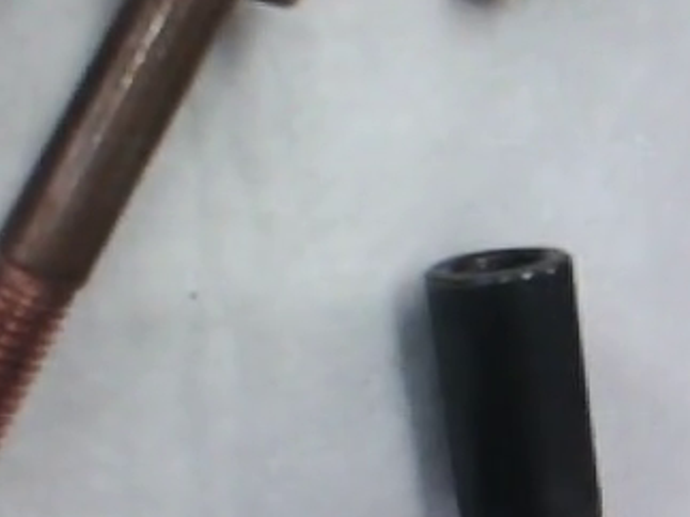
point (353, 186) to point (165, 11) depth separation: 2.2 centimetres
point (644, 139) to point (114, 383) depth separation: 2.1 centimetres
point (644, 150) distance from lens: 13.9 centimetres
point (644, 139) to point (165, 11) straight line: 6.8 centimetres
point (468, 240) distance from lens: 13.2 centimetres
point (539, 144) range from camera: 13.4 centimetres
